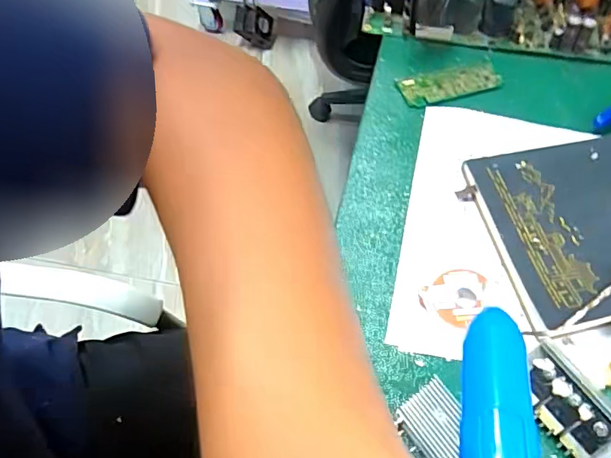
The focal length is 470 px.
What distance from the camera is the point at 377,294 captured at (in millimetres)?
299

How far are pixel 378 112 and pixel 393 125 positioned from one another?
0.058 ft

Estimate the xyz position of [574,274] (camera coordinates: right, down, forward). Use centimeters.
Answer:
(17.1, 2.8, 27.9)

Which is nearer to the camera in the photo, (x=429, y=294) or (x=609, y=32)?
(x=429, y=294)

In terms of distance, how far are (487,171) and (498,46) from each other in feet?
0.53

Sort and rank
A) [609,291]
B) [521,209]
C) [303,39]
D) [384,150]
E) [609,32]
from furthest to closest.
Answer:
[303,39] > [609,32] > [384,150] > [521,209] > [609,291]

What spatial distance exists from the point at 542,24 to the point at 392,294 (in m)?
0.31

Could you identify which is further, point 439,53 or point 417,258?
point 439,53

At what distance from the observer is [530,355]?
25.0 cm

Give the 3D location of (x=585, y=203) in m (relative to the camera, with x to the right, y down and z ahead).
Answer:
(0.200, -0.019, 0.317)

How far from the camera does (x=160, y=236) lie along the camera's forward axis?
1319mm

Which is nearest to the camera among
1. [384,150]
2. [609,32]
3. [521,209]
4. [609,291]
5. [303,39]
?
[609,291]

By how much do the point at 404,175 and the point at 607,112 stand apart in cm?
17.8

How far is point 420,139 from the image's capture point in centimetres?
36.9

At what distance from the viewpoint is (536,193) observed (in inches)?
12.56

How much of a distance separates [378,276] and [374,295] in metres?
0.01

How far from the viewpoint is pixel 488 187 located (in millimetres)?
327

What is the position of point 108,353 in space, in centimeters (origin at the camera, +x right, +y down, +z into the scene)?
(-20.5, 13.4, 51.9)

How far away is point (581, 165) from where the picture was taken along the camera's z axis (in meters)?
0.34

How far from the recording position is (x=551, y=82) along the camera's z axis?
402mm

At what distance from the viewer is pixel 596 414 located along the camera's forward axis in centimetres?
22.5

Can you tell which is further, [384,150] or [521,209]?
[384,150]

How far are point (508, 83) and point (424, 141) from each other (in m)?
0.10
